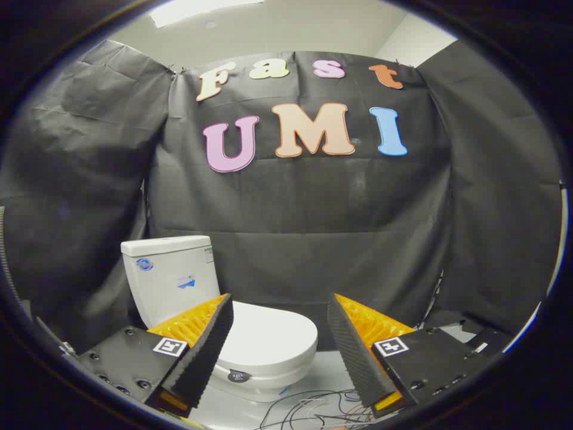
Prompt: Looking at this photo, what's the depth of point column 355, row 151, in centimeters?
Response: About 77.1 centimeters from the camera.

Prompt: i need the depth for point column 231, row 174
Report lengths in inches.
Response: Approximately 33.9 inches.

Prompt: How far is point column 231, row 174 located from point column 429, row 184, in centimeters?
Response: Best guess: 94.2 centimeters.

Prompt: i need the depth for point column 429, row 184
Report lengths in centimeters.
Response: Depth: 74.1 centimeters.

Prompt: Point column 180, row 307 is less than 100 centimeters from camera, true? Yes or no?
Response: Yes

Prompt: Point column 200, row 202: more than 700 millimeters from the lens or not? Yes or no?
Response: Yes

